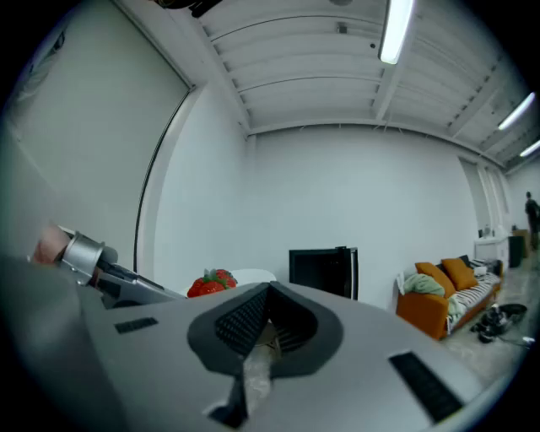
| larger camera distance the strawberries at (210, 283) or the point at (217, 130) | The point at (217, 130) |
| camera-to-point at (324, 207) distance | 1.4 m |
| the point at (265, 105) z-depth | 1.5 m |
